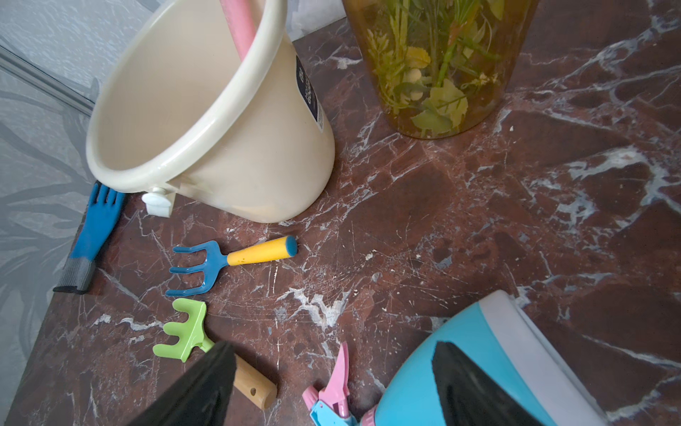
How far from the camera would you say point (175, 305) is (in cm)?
32.4

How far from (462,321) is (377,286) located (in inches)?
3.96

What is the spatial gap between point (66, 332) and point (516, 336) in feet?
2.312

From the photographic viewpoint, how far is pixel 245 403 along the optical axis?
0.900ft

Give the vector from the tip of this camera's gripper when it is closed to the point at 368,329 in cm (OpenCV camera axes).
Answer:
(3.6, 6.0, 15.2)

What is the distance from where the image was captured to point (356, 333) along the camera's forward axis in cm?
25.1

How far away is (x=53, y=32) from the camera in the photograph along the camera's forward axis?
0.490 m

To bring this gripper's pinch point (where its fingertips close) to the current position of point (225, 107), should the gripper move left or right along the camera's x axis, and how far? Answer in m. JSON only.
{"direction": "left", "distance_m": 0.067}

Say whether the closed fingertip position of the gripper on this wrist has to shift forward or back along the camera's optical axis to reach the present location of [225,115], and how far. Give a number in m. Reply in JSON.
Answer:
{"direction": "forward", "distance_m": 0.054}

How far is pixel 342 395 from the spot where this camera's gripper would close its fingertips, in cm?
16.3

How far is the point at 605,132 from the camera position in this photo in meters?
0.220

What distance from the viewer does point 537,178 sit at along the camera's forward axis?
9.07 inches

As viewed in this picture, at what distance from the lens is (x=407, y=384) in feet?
0.571

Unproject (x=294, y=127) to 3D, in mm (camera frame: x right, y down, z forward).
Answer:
(-35, -73, 215)

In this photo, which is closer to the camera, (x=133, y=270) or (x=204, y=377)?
(x=204, y=377)

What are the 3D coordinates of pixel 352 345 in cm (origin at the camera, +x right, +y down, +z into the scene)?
(2.1, 12.7, 24.9)

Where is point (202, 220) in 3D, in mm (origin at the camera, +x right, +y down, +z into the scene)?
(-218, 9, 401)

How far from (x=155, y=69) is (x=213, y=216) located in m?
0.199

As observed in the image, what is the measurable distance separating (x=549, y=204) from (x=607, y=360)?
117 millimetres

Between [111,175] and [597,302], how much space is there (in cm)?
38.5

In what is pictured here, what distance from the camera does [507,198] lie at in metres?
0.235

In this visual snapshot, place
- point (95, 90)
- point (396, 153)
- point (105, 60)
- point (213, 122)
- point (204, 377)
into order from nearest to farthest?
point (204, 377) → point (213, 122) → point (396, 153) → point (105, 60) → point (95, 90)

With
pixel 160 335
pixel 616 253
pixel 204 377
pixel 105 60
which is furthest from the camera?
pixel 105 60

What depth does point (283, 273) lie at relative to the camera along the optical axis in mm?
309

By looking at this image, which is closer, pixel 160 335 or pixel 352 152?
pixel 352 152

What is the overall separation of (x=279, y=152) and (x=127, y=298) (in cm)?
41.2
